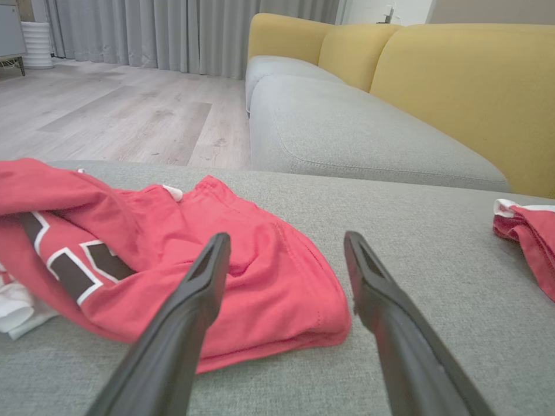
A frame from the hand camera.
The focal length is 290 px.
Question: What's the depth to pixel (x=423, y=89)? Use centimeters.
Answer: 106

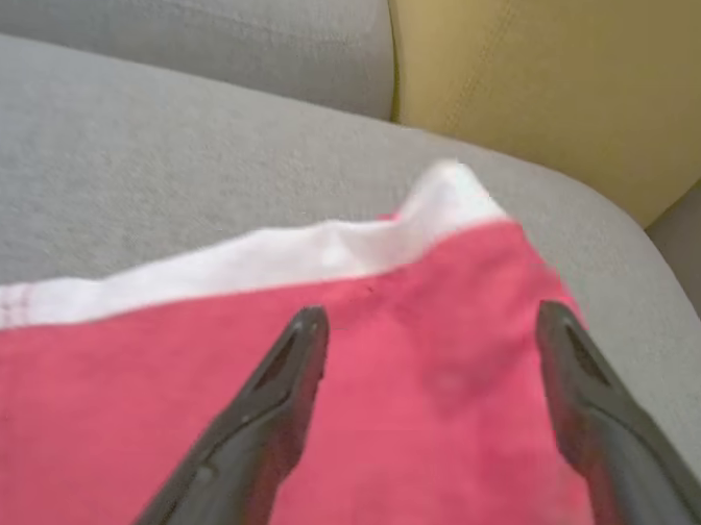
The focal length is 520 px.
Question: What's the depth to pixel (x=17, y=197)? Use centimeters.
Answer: 21

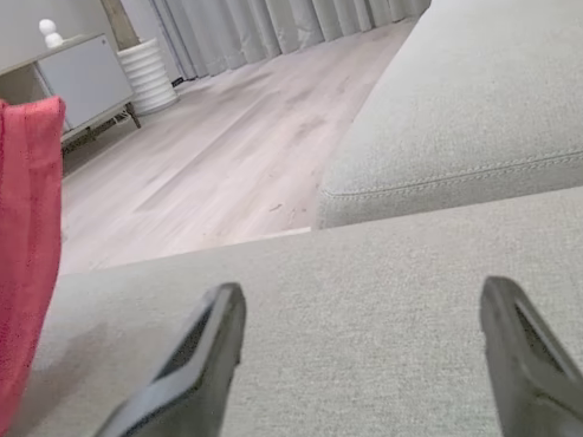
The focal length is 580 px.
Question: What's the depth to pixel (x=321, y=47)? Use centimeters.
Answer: 365

